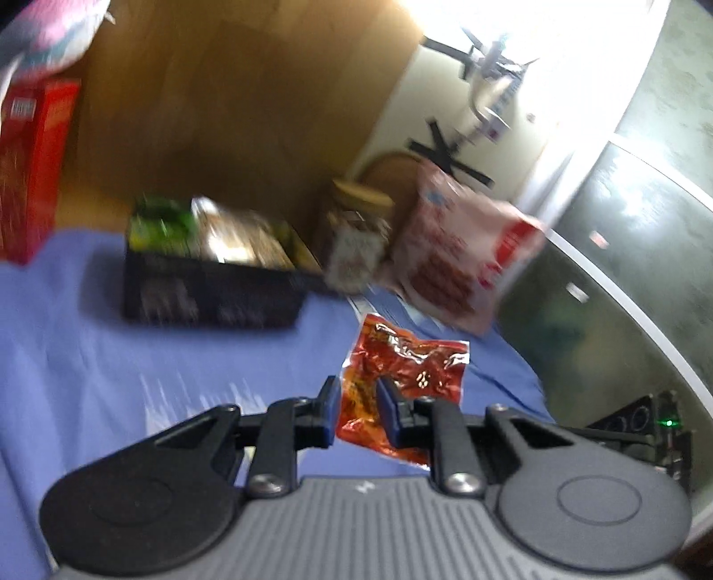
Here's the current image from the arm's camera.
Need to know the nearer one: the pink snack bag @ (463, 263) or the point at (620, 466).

I'd say the point at (620, 466).

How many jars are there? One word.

One

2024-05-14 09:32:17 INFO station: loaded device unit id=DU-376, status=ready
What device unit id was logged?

The logged device unit id is DU-376.

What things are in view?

Snack bags, a jar, boxes, a blue cloth, a gripper and another robot arm

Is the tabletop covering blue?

Yes, it's blue.

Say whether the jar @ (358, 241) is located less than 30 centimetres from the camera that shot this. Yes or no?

no

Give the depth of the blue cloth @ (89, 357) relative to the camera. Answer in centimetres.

The camera is 20.7 centimetres from the blue cloth @ (89, 357).

